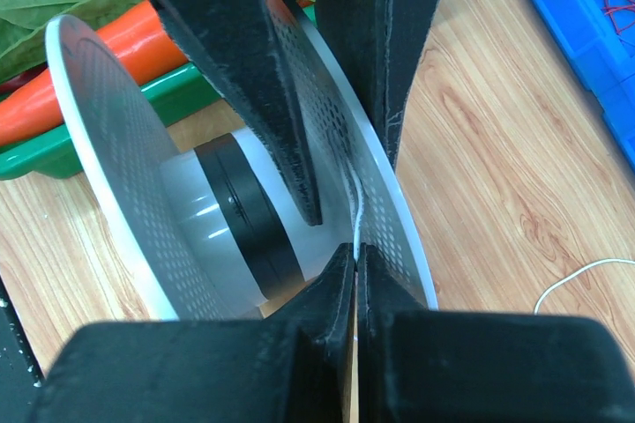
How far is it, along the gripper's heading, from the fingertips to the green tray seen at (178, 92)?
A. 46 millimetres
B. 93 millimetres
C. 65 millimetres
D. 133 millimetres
D. 133 millimetres
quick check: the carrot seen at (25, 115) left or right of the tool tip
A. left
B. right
A. left
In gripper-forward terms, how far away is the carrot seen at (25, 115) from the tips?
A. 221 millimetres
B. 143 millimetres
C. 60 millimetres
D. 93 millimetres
D. 93 millimetres
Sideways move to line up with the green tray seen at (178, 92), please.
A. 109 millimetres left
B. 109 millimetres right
A. 109 millimetres left
